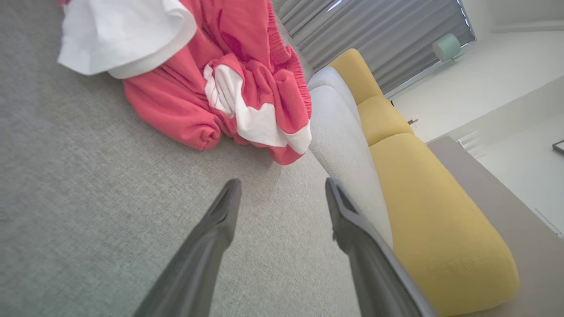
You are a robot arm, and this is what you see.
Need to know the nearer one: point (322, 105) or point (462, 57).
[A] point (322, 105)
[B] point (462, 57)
[A]
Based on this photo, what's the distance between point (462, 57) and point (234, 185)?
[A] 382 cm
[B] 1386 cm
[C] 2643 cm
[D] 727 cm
[A]
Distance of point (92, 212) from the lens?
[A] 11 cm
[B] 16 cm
[A]
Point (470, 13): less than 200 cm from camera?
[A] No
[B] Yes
[A]
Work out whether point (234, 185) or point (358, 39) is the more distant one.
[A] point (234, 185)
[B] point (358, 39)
[B]
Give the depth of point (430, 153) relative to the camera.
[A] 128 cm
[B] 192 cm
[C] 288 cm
[A]
